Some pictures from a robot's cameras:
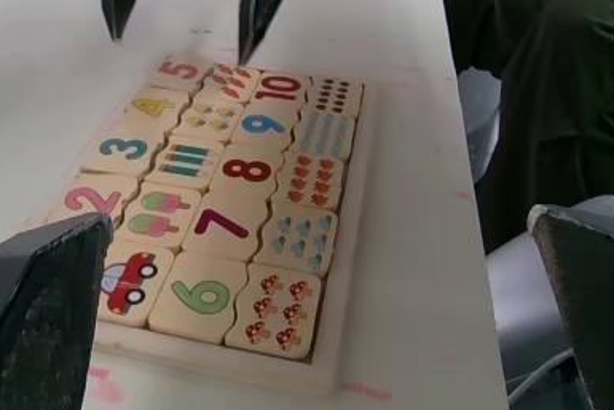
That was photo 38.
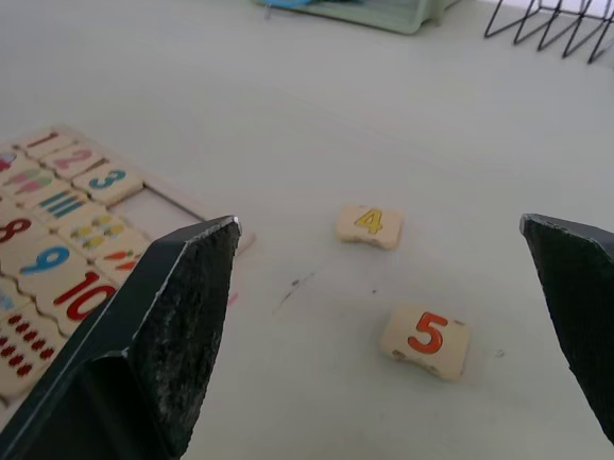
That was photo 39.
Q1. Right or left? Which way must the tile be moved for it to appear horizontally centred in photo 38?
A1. Right.

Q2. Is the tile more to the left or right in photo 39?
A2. Right.

